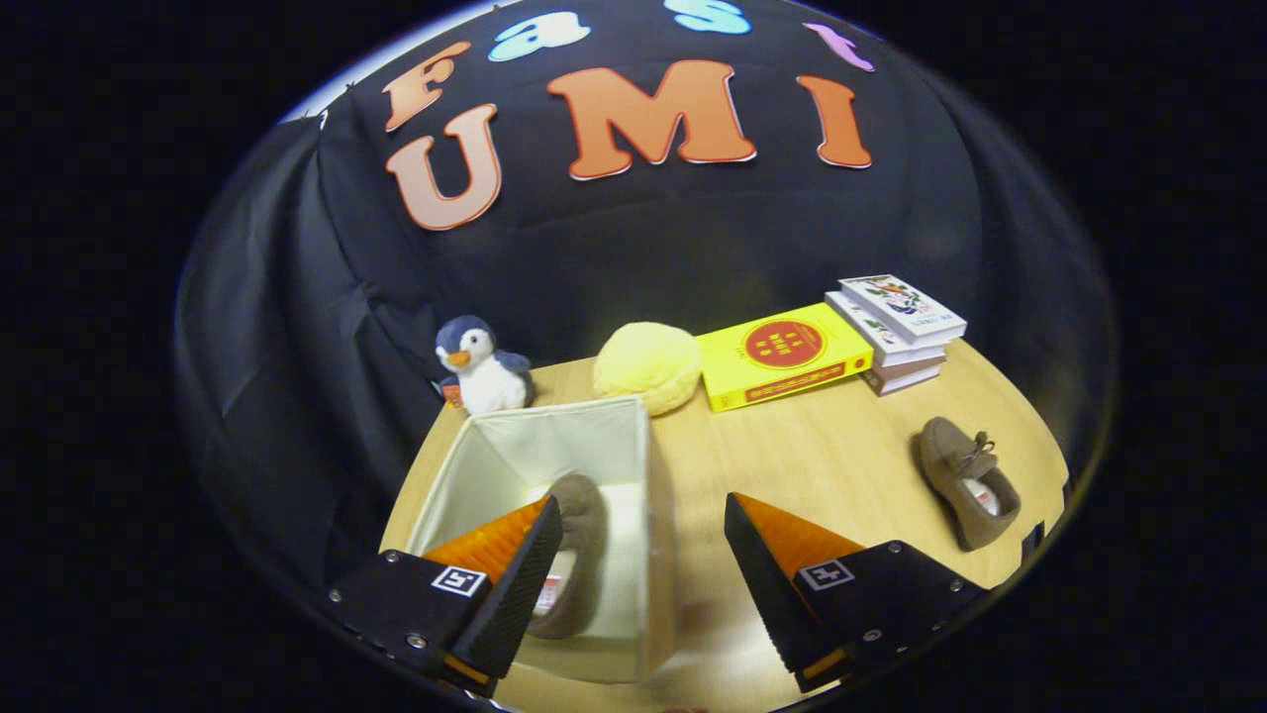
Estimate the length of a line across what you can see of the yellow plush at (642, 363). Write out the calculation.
True size ≈ 14.6 cm
Edge pixels: (602, 349), (696, 382)
Size in pixels = √((696 - 602)² + (382 - 349)²) = 100 px
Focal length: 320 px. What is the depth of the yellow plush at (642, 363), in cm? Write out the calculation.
Depth = focal length · true size / size in pixels = 320 · 14.6 / 100 = 46.7 cm
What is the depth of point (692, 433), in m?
0.45
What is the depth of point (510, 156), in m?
0.47
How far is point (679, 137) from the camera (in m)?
0.46
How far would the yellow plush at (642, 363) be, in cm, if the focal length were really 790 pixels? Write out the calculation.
Depth = focal length · true size / size in pixels = 790 · 14.6 / 100 = 115.3 cm
